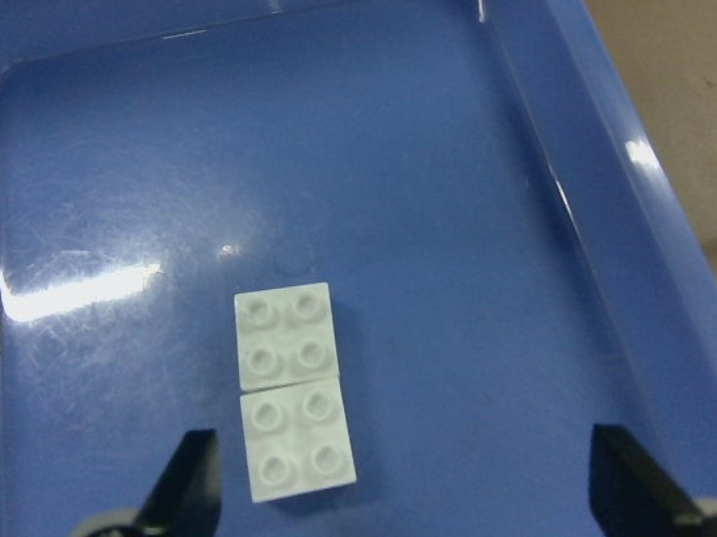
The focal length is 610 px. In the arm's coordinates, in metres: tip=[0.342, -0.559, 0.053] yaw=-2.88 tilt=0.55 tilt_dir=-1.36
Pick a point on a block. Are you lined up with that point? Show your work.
Block: at (298, 452)
Where the gripper would land: (388, 456)
Error right in the picture: about -0.029 m
Error up in the picture: about 0.000 m
Picture right, in the arm's axes = (cos(yaw), sin(yaw)) = (cos(-2.88), sin(-2.88)) = (-0.966, -0.259)
Picture up, in the arm's axes = (-sin(yaw), cos(yaw)) = (0.259, -0.966)
Move = error right * picture right + error up * picture up = -0.029 * (-0.966, -0.259) + 0.000 * (0.259, -0.966) = (0.028, 0.008) m
Target = tip + move = (0.342, -0.559) + (0.028, 0.008) = (0.370, -0.551) m
Distance to move = sqrt(0.028^2 + 0.008^2) = 0.029 m
Lined up (within 0.02 m)? 0.029 >= 0.02, so no
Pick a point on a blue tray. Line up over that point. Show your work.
Blue tray: at (369, 103)
Where the gripper would land: (388, 456)
Error right in the picture: about -0.003 m
Error up in the picture: about 0.140 m
Picture right, in the arm's axes = (cos(yaw), sin(yaw)) = (cos(-2.88), sin(-2.88)) = (-0.966, -0.259)
Picture up, in the arm's axes = (-sin(yaw), cos(yaw)) = (0.259, -0.966)
Move = error right * picture right + error up * picture up = -0.003 * (-0.966, -0.259) + 0.140 * (0.259, -0.966) = (0.039, -0.134) m
Target = tip + move = (0.342, -0.559) + (0.039, -0.134) = (0.381, -0.693) m
Distance to move = sqrt(0.039^2 + (-0.134)^2) = 0.140 m
Lined up before the move (within 0.02 m)? 0.140 >= 0.02, so no
